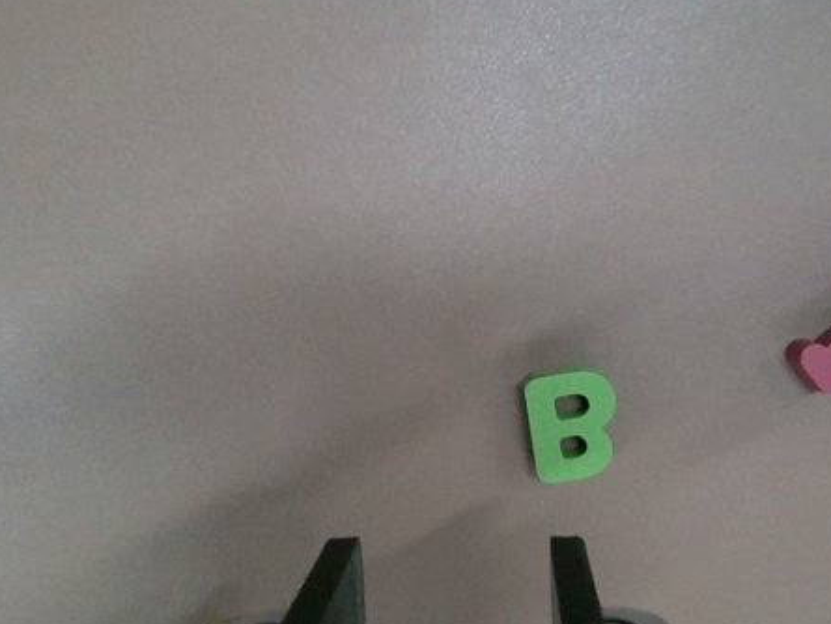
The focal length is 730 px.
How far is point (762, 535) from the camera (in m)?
0.22
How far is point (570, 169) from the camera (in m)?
0.20
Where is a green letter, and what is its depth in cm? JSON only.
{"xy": [570, 404], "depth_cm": 20.4}
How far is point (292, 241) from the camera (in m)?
0.19
